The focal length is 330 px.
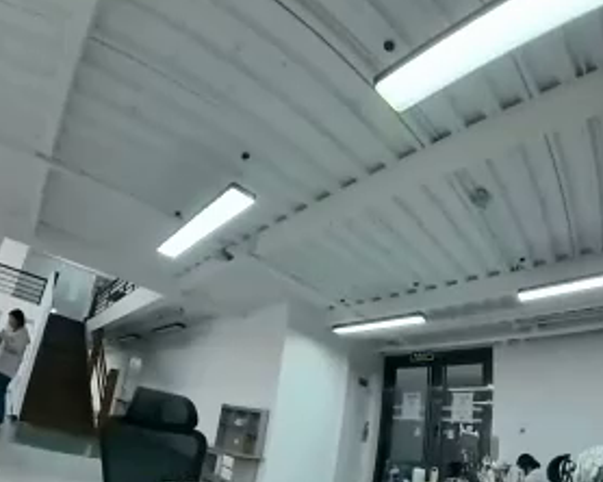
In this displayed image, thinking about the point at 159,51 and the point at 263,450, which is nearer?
the point at 159,51

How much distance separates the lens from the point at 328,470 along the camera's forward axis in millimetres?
3938

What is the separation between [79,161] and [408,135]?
7.682 feet

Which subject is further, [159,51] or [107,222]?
[107,222]

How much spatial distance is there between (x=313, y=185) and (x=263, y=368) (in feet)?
7.86

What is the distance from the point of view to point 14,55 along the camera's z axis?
1.42 meters

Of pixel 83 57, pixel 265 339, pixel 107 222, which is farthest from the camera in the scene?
pixel 265 339

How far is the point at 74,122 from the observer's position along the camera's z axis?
1.93 metres

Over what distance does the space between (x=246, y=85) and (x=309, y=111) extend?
388 millimetres

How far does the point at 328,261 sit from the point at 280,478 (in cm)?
261.6

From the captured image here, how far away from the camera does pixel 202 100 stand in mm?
1914

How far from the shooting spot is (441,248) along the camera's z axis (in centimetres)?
316.7

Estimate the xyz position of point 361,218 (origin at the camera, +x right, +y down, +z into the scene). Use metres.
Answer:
(0.489, -0.190, 2.879)

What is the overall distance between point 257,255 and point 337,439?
2.97 metres

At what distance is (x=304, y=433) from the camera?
12.406 ft

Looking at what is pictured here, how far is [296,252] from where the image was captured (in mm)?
3441

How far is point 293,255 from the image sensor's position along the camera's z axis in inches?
136.16

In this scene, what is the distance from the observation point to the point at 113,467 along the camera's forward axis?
34.68 inches

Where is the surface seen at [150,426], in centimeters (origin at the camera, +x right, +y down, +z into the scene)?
(-58.9, 75.6, 110.2)

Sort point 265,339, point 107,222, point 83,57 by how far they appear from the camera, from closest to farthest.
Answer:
point 83,57 → point 107,222 → point 265,339

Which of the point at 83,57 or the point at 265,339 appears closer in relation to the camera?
the point at 83,57

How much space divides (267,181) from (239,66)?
935 millimetres

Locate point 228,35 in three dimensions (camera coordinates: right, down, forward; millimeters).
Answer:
(-296, -1042, 1594)
